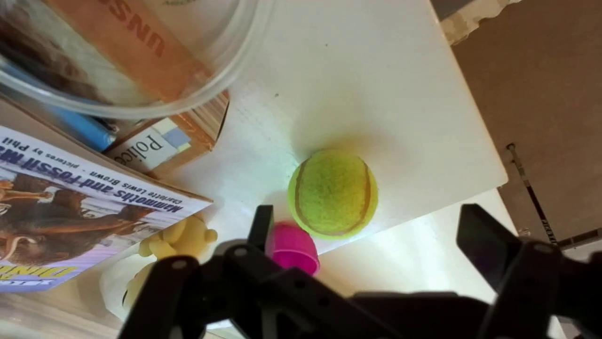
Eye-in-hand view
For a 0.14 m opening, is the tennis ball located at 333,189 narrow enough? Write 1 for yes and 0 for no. 1
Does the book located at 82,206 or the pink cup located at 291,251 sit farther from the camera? the pink cup
